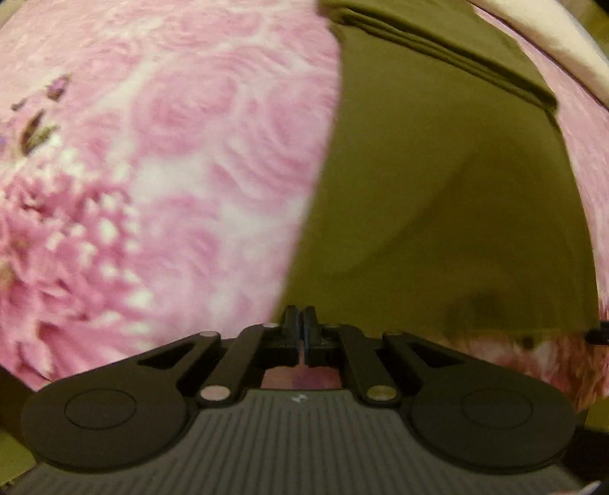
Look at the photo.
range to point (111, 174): 17.8 centimeters
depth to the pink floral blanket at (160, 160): 18.5 centimeters
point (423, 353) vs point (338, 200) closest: point (423, 353)
